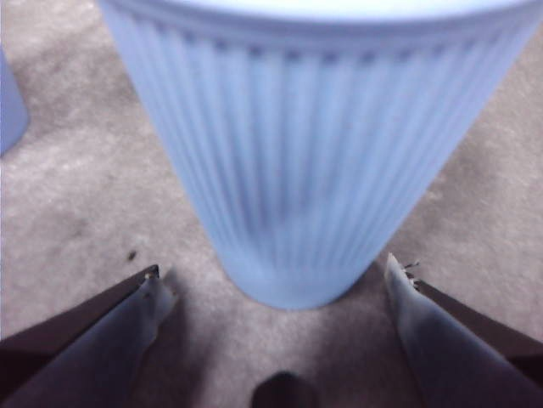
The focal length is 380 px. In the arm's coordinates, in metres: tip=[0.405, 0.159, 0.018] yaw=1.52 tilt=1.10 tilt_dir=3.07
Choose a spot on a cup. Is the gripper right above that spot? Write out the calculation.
Cup: at (309, 161)
Where the gripper would land: (277, 281)
Gap right in the picture: about 0.000 m
Gap up in the picture: about -0.028 m (measured in the arm's xy plane; from this camera angle, the point appears above the landing spot)
Picture right, in the arm's axes = (cos(yaw), sin(yaw)) = (cos(1.52), sin(1.52)) = (0.051, 0.999)
Picture up, in the arm's axes = (-sin(yaw), cos(yaw)) = (-0.999, 0.051)
Move = gap right * picture right + gap up * picture up = 0.000 * (0.051, 0.999) + (-0.028) * (-0.999, 0.051) = (0.028, -0.001) m
Goal = tip + move = (0.405, 0.159) + (0.028, -0.001) = (0.433, 0.158) m
Length of the move = sqrt(0.028^2 + (-0.001)^2) = 0.028 m
Lined up (within 0.02 m)? 0.028 >= 0.02, so no
